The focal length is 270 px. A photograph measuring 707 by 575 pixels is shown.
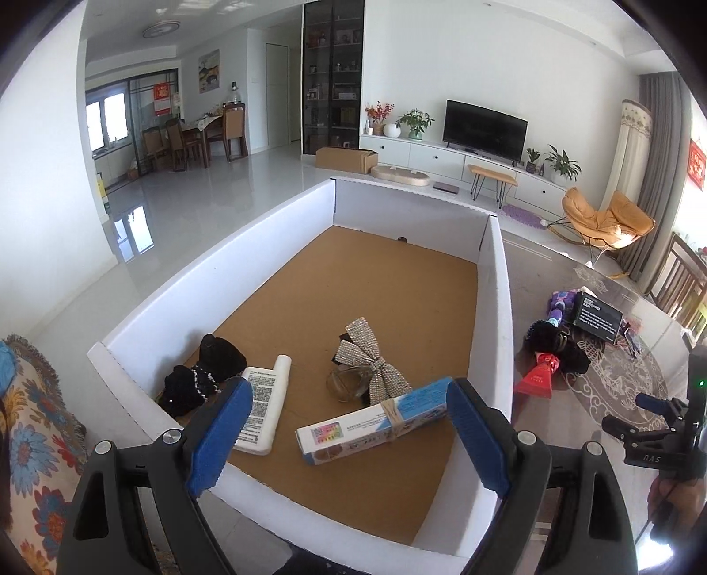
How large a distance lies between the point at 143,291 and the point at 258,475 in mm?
1473

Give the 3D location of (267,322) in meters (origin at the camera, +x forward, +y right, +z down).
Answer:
(0.313, -0.093, 0.018)

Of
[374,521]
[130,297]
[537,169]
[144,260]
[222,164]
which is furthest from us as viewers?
[222,164]

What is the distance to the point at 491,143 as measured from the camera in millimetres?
2177

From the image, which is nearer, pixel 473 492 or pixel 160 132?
pixel 473 492

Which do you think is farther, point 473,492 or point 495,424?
point 473,492

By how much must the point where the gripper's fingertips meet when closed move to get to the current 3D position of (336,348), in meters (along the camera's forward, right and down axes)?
(0.161, -0.010, 0.010)

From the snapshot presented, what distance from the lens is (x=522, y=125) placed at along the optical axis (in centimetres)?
187.7

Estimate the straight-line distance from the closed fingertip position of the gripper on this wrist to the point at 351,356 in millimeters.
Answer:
102

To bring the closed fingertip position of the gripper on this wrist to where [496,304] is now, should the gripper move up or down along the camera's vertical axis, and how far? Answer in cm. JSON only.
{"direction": "up", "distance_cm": 3.7}

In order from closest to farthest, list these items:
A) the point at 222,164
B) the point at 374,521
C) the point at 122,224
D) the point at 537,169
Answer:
the point at 374,521, the point at 122,224, the point at 537,169, the point at 222,164

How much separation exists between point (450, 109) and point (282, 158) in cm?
228.1

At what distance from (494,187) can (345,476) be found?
2929 mm

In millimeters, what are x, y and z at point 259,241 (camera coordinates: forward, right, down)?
(320, -109, -82)

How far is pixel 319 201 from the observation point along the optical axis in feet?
1.388

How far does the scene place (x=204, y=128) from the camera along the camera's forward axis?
2.773m

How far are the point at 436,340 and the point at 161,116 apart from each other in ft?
18.946

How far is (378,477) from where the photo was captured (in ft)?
0.626

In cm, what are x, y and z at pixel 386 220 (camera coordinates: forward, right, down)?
(46.2, 7.1, -15.2)

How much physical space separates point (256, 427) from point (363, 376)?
10.3 cm

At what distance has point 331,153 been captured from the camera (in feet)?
8.542

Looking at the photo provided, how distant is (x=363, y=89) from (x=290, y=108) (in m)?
1.966

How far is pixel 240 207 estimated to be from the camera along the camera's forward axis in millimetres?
2006

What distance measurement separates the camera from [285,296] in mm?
348

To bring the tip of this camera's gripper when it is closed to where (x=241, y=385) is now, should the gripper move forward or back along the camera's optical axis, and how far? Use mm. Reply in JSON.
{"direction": "back", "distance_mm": 31}

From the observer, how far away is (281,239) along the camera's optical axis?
1.195 feet

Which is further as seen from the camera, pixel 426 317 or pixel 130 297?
pixel 130 297
